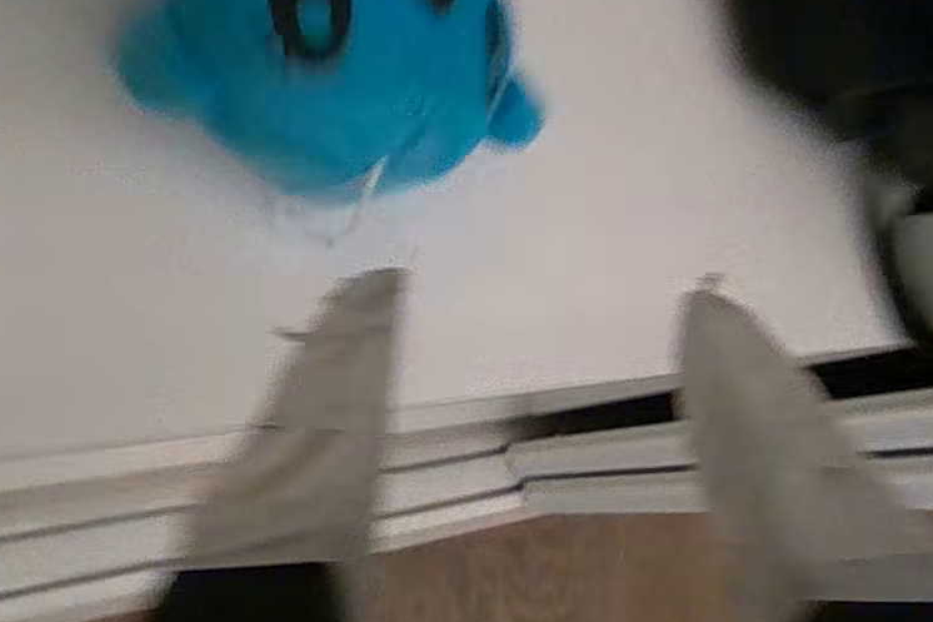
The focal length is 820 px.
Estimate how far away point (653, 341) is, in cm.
34.5
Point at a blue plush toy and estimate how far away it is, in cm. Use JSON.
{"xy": [323, 35], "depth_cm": 20.7}
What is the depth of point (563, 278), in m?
0.325
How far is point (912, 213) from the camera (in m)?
0.459
